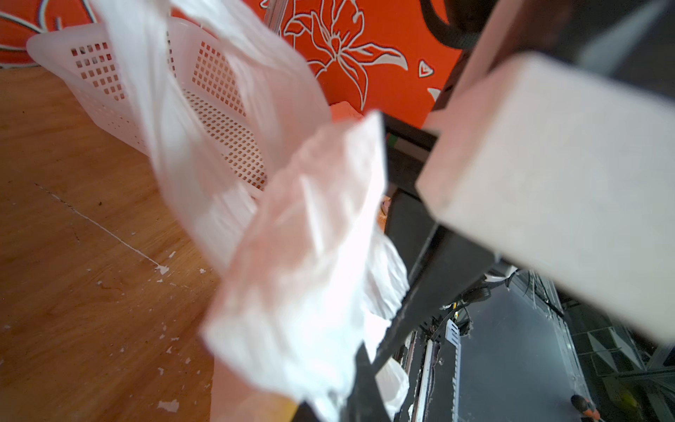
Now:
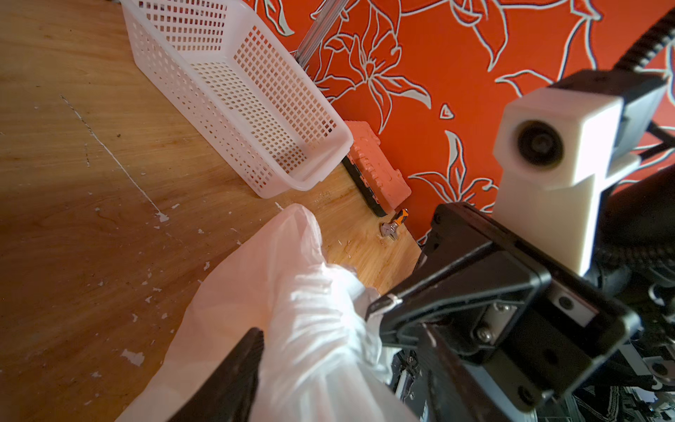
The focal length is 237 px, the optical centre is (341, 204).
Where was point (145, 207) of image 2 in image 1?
[143, 265]
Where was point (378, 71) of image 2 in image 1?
[345, 44]
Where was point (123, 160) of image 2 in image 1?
[111, 226]
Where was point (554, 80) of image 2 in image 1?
hidden
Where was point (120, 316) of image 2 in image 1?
[147, 373]
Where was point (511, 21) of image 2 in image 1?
out of view
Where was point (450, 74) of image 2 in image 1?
[419, 26]
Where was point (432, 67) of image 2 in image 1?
[399, 24]
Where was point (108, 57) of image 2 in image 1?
[68, 126]
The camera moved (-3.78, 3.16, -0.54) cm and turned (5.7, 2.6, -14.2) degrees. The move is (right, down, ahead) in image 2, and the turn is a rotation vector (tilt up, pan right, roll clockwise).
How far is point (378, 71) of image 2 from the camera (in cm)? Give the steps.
Match in image 1: (345, 44)
Lens distortion: small, but non-square pixels can throw off triangulation
Estimated depth ≈ 71.1 cm
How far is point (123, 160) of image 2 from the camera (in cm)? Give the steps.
Match in image 1: (111, 226)
Lens distortion: small
Corrected for the turn = (111, 226) rotated by (-5.7, -2.6, 14.2) degrees = (87, 190)
Parallax in x = 87 - 123 = -36 px
Pixels from centre = 87 - 341 = -254 px
Depth = (focal length · move right - pixels from centre · move ahead) / parallax = (237 · (-3.78) - (-254) · (-0.54)) / (-36) = (-895.86 - 137.16) / (-36) = -1033.02 / (-36) = 28.7 cm
